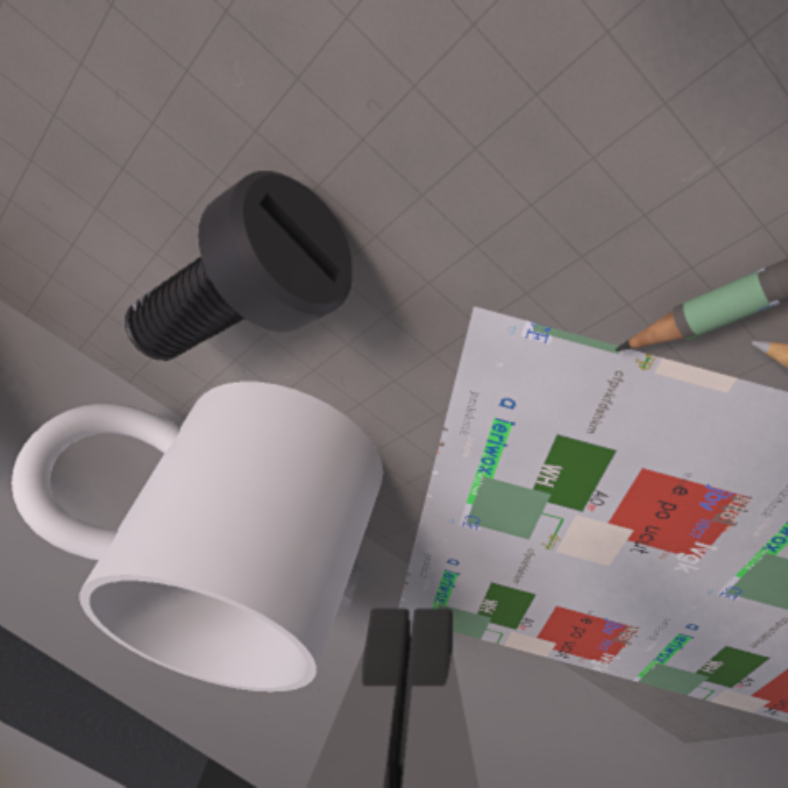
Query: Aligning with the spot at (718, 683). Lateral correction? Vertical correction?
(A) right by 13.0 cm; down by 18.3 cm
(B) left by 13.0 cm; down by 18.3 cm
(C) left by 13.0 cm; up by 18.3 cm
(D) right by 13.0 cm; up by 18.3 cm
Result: (A) right by 13.0 cm; down by 18.3 cm
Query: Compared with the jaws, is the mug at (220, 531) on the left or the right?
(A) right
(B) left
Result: (B) left
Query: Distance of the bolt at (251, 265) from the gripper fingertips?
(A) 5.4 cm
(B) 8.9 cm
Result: (B) 8.9 cm
